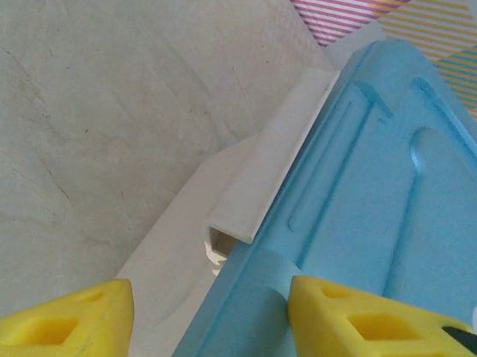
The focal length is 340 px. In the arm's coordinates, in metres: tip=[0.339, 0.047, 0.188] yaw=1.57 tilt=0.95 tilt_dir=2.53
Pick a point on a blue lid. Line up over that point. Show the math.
Blue lid: at (377, 212)
Where the gripper would land: (210, 295)
Error right in the picture: about 0.070 m
Error up in the picture: about 0.027 m
Picture right, in the arm's axes = (cos(yaw), sin(yaw)) = (cos(1.57), sin(1.57)) = (0.001, 1.000)
Picture up, in the arm's axes = (-sin(yaw), cos(yaw)) = (-1.000, 0.001)
Move = error right * picture right + error up * picture up = 0.070 * (0.001, 1.000) + 0.027 * (-1.000, 0.001) = (-0.027, 0.070) m
New position = tip + move = (0.339, 0.047) + (-0.027, 0.070) = (0.312, 0.117) m
Length of the move = sqrt((-0.027)^2 + 0.070^2) = 0.075 m
Lined up before moving (within 0.02 m)? 0.075 >= 0.02, so no
